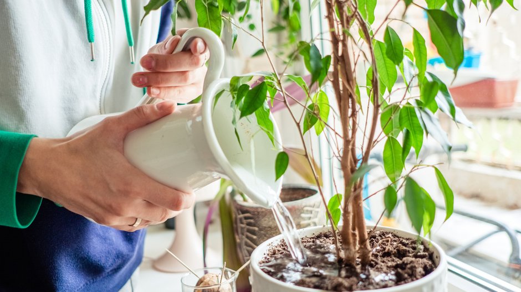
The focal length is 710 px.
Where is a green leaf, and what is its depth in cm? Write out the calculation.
Location: (446, 37)
Endpoints: (435, 10), (456, 73)
Span in pixels = √((456 - 435)² + (73 - 10)²) = 66 px
True span ≈ 5.5 cm
Depth = focal length · true span / span in pixels = 710 · 5.5 / 66 = 59.2 cm
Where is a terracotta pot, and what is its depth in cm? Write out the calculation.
Location: (264, 219)
Endpoints: (235, 233), (320, 198)
Span in pixels = √((320 - 235)² + (233 - 198)²) = 92 px
True span ≈ 13.4 cm
Depth = focal length · true span / span in pixels = 710 · 13.4 / 92 = 103.4 cm
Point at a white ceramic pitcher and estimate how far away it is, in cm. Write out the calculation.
Location: (203, 139)
Endpoints: (88, 117), (281, 180)
Span in pixels = √((281 - 88)² + (180 - 117)²) = 203 px
True span ≈ 20.6 cm
Depth = focal length · true span / span in pixels = 710 · 20.6 / 203 = 72.0 cm
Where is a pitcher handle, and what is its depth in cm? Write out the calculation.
Location: (213, 60)
Endpoints: (137, 105), (218, 37)
Span in pixels = √((218 - 137)² + (105 - 37)²) = 106 px
True span ≈ 10.7 cm
Depth = focal length · true span / span in pixels = 710 · 10.7 / 106 = 71.7 cm
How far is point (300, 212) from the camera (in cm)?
100.8
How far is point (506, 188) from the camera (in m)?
1.001
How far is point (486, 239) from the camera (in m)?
1.076
